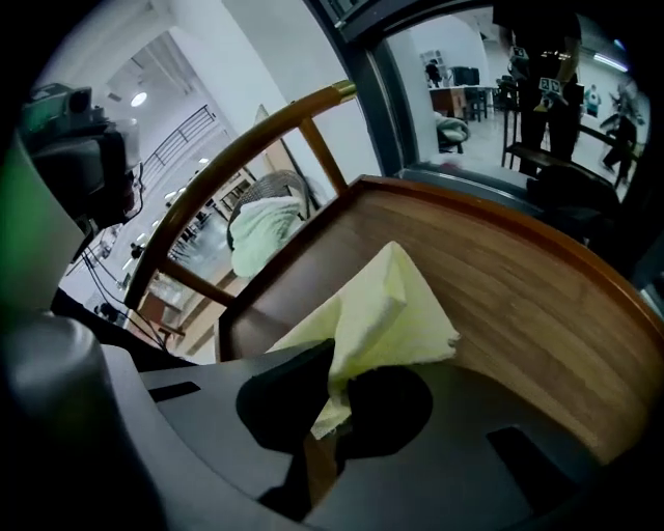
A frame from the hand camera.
The z-distance from the camera to the yellow cloth at (x=386, y=310) is 10.0 cm.
Of point (x=312, y=133) and point (x=342, y=122), the one in front from the camera's view is point (x=312, y=133).
The camera is separated from point (x=435, y=212) by 13.2 cm.
From the viewpoint of this photo, point (x=352, y=290) is 12.1 cm away.
The z-distance from the camera to point (x=397, y=288) is 10.5 cm.
